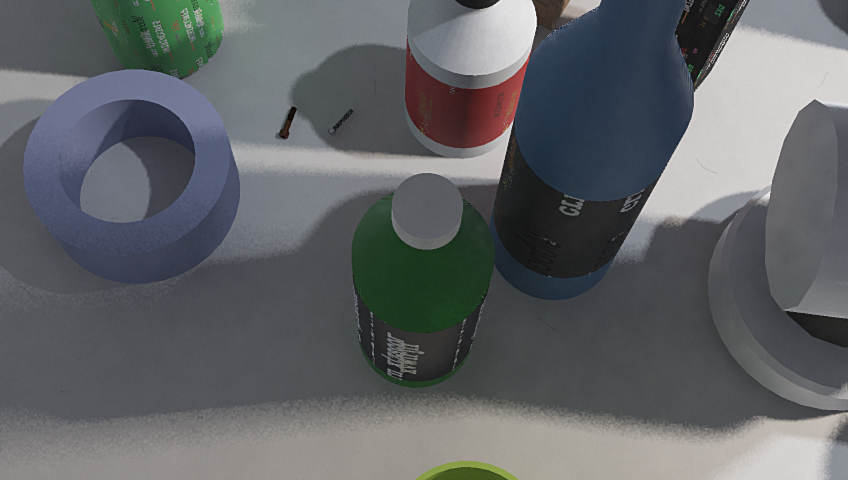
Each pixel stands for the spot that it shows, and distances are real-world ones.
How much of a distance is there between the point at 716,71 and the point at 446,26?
221 mm

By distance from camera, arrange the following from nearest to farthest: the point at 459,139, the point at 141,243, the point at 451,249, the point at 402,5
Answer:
the point at 451,249, the point at 141,243, the point at 459,139, the point at 402,5

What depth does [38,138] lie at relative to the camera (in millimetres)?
629

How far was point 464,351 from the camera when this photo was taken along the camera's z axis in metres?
0.604

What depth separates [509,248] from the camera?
617mm

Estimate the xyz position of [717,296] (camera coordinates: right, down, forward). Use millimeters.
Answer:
(167, 32, 638)

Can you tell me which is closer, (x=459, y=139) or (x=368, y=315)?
(x=368, y=315)

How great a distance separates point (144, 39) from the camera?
647 millimetres

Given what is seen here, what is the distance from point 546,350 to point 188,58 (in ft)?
0.908

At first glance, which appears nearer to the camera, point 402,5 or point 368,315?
point 368,315

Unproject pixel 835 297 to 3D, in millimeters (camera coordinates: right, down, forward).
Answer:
(190, 27, 518)

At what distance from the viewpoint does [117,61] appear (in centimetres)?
70.2

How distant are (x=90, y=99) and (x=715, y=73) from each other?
38.4cm

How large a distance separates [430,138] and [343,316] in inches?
4.70

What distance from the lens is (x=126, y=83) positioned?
64.3cm

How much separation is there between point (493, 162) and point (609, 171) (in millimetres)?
206

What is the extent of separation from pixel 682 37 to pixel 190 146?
0.969ft

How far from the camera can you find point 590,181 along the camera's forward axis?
1.628 feet

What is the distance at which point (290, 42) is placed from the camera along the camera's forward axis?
2.333 ft

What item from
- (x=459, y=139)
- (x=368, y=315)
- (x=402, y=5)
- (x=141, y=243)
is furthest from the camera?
(x=402, y=5)

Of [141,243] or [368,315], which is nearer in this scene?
[368,315]

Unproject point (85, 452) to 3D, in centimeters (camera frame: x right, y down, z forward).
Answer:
(-18.6, 11.7, 61.6)

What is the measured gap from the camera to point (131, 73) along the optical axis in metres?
0.646
